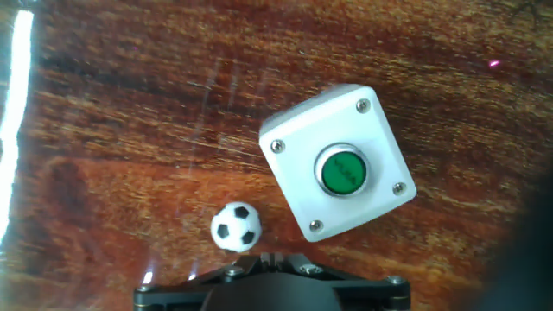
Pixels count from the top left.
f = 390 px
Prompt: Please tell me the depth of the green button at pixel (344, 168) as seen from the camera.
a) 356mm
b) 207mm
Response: b

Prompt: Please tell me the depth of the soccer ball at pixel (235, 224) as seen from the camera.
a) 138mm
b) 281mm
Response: b

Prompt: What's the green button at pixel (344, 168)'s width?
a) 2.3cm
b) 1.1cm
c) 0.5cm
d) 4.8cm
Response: a

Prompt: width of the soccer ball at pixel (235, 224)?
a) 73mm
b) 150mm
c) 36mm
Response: c

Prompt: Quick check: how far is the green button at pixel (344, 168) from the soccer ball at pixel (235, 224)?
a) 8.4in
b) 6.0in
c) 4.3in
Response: c

